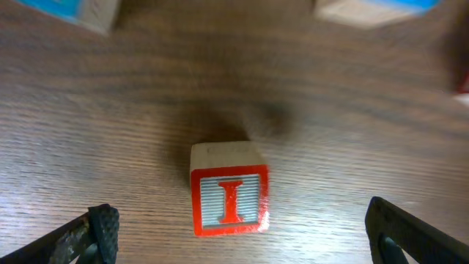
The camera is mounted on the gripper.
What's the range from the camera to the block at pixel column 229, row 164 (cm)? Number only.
9.1

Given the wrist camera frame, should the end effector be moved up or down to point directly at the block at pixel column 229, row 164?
up

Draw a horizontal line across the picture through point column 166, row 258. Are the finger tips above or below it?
above

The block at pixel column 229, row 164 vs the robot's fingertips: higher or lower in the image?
higher

